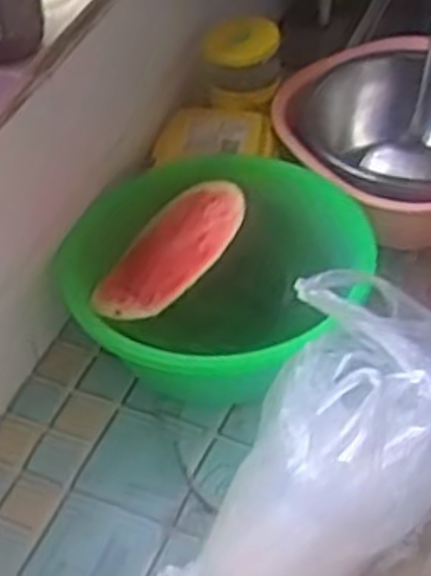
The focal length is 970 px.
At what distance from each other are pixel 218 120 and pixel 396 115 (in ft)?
0.732

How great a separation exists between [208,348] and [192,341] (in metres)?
0.016

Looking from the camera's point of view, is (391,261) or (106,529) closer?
(106,529)

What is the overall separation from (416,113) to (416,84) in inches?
1.87

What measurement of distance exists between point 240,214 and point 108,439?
0.783 ft

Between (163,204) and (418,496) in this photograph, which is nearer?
(418,496)

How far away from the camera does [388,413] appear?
0.594m

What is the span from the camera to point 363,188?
0.960 m

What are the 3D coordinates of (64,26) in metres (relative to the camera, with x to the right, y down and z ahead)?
(-0.128, -0.221, 0.836)

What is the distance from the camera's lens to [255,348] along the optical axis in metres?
0.817

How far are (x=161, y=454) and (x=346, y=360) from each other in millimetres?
219

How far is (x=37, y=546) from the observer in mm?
803

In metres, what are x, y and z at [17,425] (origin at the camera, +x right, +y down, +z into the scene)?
(-0.183, 0.127, 0.892)

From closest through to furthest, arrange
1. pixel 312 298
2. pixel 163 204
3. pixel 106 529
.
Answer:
pixel 312 298 → pixel 106 529 → pixel 163 204

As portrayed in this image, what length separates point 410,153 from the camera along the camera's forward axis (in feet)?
3.495

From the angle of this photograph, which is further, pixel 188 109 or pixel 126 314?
pixel 188 109

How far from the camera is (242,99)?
106.0 cm

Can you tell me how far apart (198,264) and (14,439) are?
0.234 metres

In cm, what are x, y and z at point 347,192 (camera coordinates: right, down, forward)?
(12.9, -9.3, 96.0)

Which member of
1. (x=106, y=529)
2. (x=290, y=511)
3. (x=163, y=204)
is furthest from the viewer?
(x=163, y=204)

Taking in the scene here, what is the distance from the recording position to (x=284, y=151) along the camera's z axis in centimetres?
101.1

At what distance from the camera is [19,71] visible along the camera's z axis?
0.786 metres

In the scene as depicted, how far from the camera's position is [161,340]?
0.833m
